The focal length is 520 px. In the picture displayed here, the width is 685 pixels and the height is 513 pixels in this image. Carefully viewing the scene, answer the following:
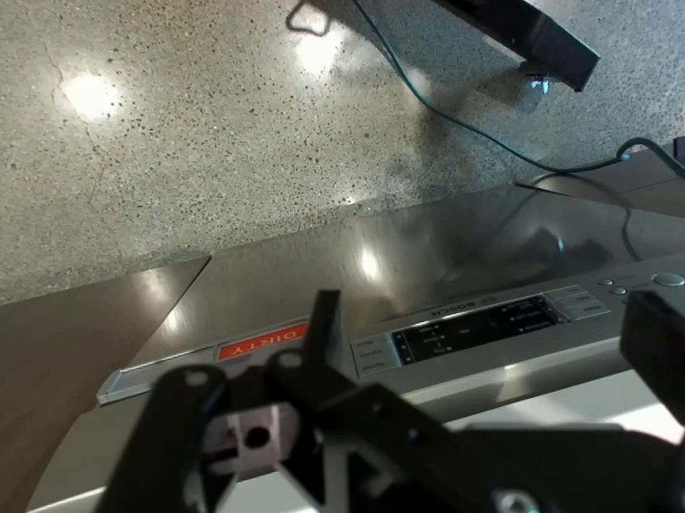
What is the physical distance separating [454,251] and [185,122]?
645 mm

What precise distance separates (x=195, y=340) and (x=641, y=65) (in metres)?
1.073

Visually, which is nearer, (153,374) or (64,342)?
(153,374)

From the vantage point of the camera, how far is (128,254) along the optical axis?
107.2cm

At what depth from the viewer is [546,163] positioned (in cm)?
110.3

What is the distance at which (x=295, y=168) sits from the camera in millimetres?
1064

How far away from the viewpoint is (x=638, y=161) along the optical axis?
958mm

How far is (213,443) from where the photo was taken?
0.099 m

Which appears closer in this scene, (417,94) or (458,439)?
(458,439)

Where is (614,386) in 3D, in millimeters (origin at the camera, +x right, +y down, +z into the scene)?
(162, 78, 301)

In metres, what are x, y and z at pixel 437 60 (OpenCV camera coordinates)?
(0.191, -0.394, 1.037)

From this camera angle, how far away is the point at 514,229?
66.6 cm

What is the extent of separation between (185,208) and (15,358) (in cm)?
48.1

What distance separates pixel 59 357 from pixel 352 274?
1.097ft

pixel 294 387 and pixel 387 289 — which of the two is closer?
pixel 294 387

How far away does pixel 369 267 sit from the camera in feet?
2.062

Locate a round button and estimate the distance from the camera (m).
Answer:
[668, 279], 0.370 m

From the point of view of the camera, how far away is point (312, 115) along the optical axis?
104.4cm
